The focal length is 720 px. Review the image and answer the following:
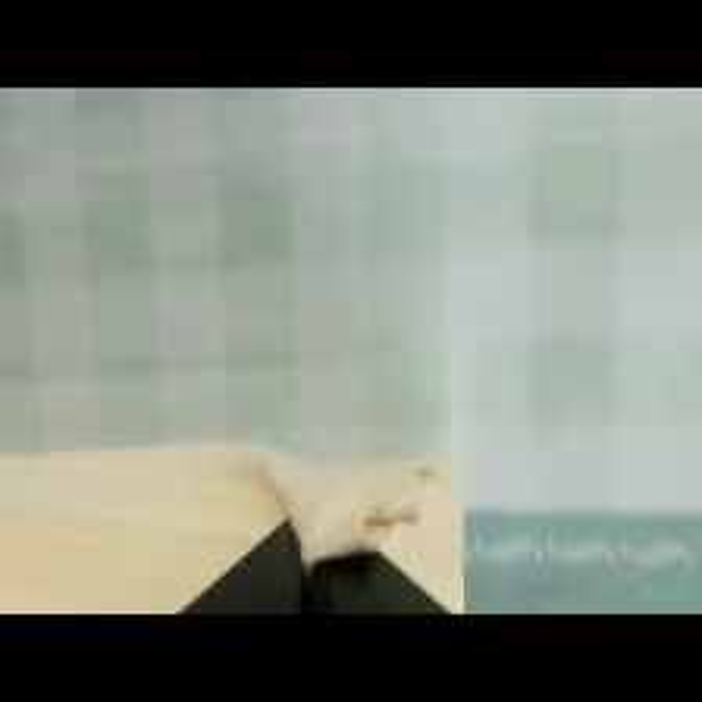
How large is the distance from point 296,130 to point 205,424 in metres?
0.17

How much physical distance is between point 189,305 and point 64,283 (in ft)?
0.25

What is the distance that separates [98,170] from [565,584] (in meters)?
0.34

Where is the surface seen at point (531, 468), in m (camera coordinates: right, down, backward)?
(0.117, 0.041, -0.372)

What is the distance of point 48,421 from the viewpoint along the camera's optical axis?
0.43m

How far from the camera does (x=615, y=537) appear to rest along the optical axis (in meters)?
0.37

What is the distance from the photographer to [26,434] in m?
0.43

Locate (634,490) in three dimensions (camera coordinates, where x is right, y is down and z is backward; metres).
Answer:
(0.166, 0.051, -0.362)

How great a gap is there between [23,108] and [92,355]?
14.1 cm

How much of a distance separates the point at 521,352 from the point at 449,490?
82 millimetres

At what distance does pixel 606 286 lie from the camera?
35.1 centimetres

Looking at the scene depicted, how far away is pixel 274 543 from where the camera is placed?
0.550 feet

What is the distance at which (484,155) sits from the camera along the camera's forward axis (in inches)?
13.89

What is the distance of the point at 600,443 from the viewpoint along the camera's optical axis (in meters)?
0.36

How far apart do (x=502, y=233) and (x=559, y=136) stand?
0.05 m

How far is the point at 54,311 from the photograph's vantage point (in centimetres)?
41.3

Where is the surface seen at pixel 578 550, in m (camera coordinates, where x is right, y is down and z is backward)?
(0.142, 0.083, -0.372)

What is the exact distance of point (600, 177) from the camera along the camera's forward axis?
34.3 cm
